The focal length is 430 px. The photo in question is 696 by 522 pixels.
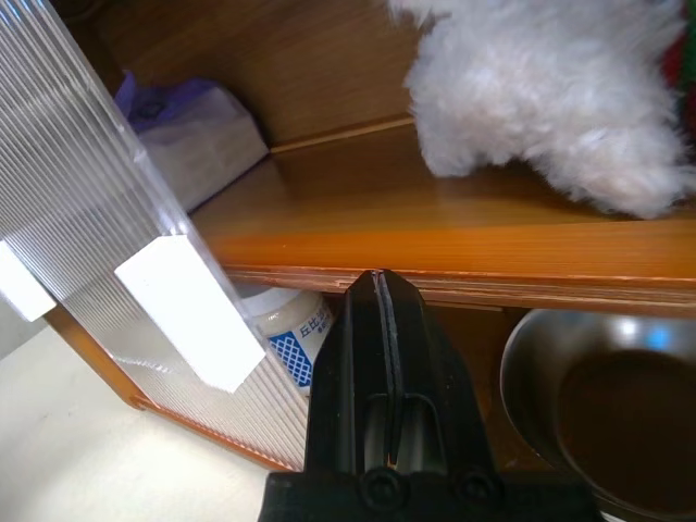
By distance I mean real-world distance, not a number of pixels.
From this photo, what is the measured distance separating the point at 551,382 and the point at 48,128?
294mm

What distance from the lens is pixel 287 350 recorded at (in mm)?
310

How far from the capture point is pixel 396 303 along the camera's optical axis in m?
0.086

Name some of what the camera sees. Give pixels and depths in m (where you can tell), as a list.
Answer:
- purple box [190,131]: 0.306 m
- shiny metal dish [587,402]

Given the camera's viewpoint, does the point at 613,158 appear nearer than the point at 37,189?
Yes

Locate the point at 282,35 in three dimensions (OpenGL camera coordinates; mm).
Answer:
(-43, 160, -305)

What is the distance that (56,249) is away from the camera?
0.241 meters

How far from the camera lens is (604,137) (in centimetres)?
12.7

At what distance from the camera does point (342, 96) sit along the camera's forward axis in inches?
12.29

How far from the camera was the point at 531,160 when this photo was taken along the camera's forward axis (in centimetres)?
15.0

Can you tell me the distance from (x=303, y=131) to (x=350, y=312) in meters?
0.288

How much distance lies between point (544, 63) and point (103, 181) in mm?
167

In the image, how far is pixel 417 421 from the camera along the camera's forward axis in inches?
2.73

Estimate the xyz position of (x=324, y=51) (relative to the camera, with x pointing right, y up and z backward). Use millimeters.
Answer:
(-12, 144, -297)

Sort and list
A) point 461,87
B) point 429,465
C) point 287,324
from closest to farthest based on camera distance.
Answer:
1. point 429,465
2. point 461,87
3. point 287,324

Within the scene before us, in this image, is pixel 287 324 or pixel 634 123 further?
pixel 287 324

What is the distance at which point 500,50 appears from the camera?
5.36 inches

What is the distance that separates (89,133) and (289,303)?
0.167 meters
